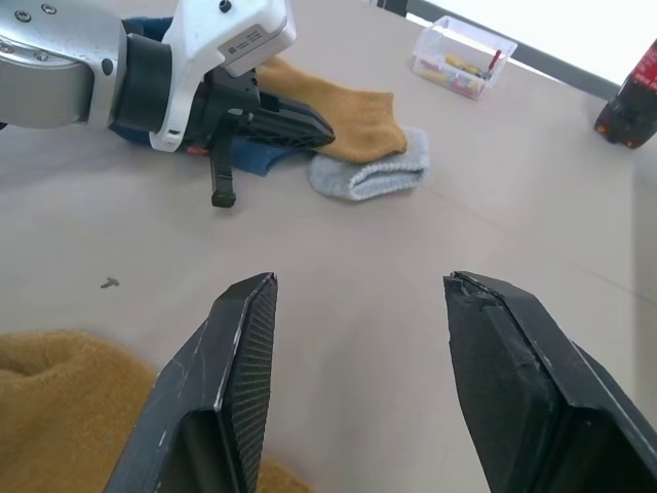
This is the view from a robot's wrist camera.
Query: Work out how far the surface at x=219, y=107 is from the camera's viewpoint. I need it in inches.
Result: 9.4 in
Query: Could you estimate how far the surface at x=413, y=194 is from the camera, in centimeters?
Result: 31.9 cm
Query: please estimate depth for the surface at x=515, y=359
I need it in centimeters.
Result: 6.3 cm
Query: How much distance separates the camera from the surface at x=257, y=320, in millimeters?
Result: 79 mm
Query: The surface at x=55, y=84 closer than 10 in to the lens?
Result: yes
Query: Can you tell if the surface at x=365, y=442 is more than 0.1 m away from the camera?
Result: yes
